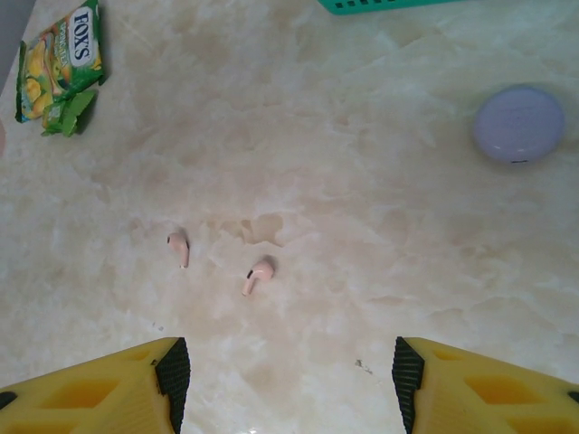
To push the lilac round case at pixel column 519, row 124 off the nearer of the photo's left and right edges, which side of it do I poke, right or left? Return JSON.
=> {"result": "left"}
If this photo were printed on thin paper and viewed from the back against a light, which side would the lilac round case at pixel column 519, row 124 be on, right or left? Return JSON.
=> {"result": "left"}
